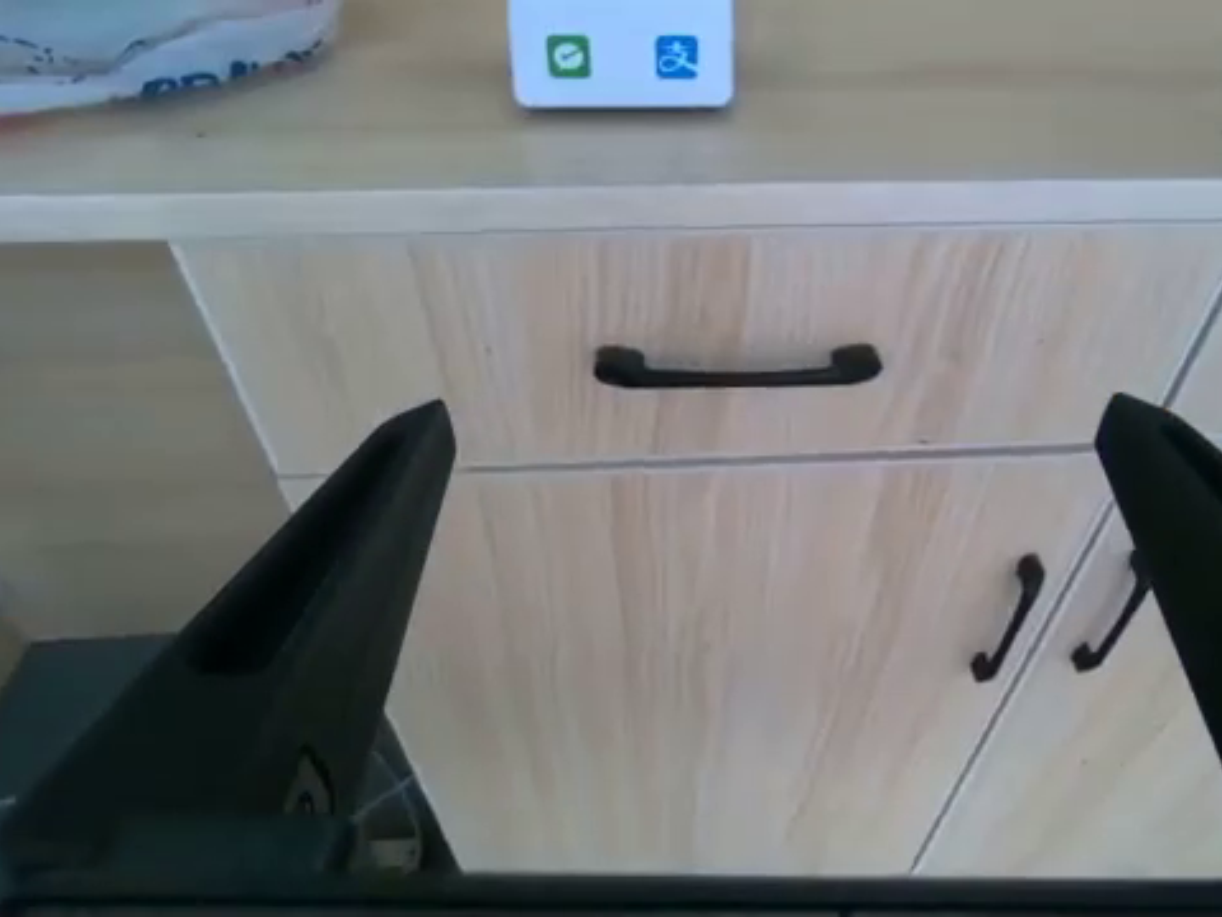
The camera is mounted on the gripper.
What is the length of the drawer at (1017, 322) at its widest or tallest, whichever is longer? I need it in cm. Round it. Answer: 46
